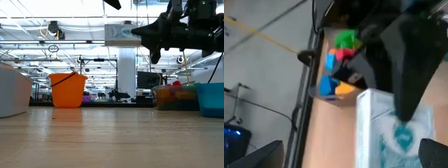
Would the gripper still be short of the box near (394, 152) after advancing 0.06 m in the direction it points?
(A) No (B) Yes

A

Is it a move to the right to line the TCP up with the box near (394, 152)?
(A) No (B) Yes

B

